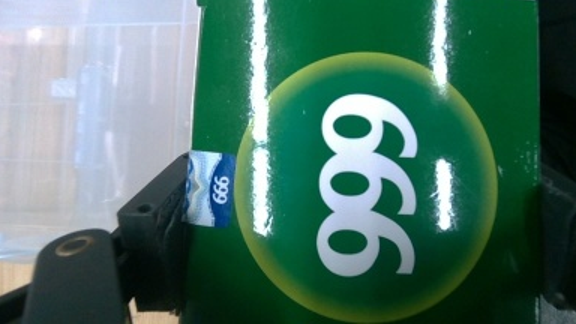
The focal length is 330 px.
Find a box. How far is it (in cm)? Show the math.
Location: (365, 167)
Opposite edges: (193, 152), (538, 153)
Span in pixels = sqrt((538 - 193)**2 + (153 - 152)**2) = 345 px
Physical span ~ 7.8 cm
Depth = focal length * physical span / span in pixels = 330 * 7.8 / 345 = 7.5 cm
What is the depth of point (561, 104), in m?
0.271
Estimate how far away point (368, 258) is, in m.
0.072
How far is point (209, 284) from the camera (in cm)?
7.3
